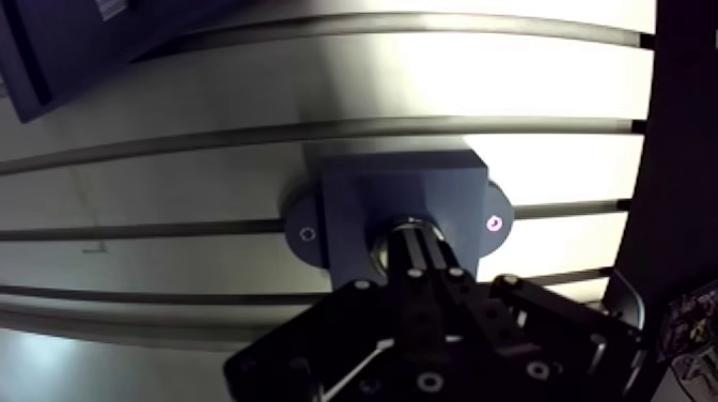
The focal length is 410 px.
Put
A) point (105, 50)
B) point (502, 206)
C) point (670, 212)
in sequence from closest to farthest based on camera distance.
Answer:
point (105, 50), point (502, 206), point (670, 212)

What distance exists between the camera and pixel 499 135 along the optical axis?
19.2 cm

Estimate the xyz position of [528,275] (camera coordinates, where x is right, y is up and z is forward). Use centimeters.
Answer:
(11.2, -4.3, 22.9)

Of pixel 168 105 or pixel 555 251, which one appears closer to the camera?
pixel 168 105

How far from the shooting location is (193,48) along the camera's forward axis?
0.177 m

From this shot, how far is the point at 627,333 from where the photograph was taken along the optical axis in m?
0.096

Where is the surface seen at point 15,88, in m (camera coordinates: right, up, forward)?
(-0.161, 0.057, 0.147)

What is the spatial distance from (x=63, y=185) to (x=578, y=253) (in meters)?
0.316

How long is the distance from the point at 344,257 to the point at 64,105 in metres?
0.173

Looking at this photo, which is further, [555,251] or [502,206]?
[555,251]

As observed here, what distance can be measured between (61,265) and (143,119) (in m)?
0.132

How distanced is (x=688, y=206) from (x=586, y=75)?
166.4 cm

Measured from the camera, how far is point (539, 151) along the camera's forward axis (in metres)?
0.195

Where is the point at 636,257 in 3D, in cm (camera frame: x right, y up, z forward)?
(116.8, -20.7, 132.3)

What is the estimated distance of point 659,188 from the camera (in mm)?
1193

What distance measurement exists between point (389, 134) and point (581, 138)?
0.347 ft

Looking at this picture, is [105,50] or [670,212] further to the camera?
[670,212]

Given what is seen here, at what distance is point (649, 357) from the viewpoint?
159.6 centimetres

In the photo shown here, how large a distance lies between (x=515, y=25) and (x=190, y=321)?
256mm

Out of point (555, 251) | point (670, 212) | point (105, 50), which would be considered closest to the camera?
point (105, 50)

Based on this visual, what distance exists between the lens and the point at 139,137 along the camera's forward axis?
0.630 ft

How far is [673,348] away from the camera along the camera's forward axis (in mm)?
1424

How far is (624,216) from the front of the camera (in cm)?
21.2
